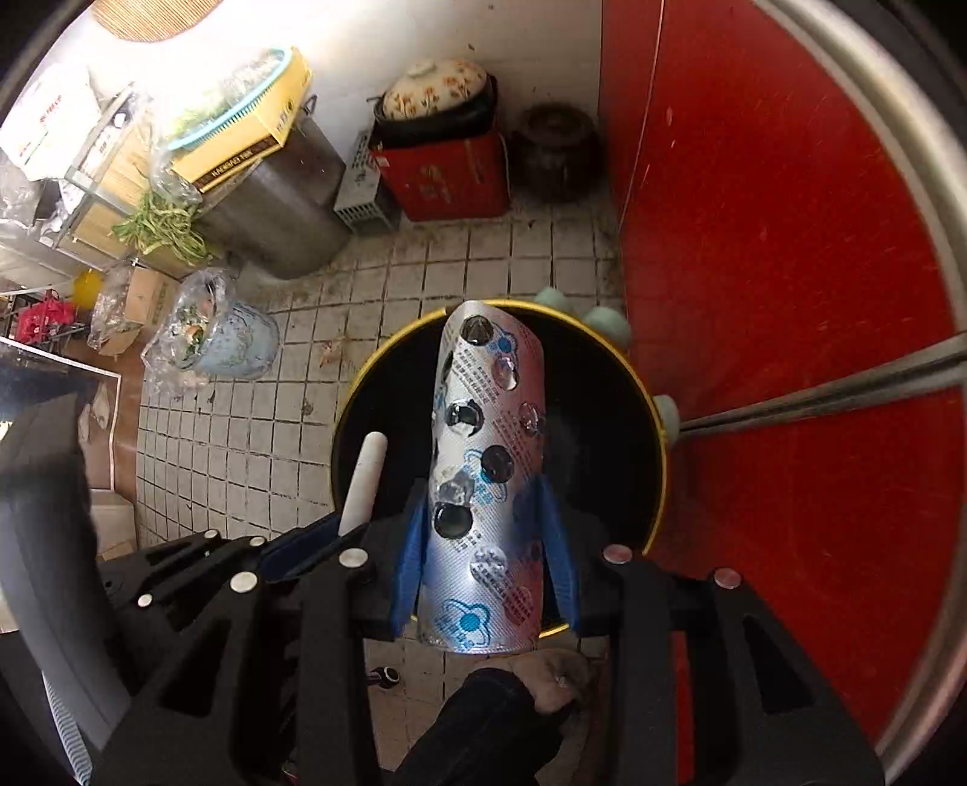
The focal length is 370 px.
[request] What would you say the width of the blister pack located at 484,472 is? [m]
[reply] ~0.033 m
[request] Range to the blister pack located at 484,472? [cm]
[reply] ~11.1 cm
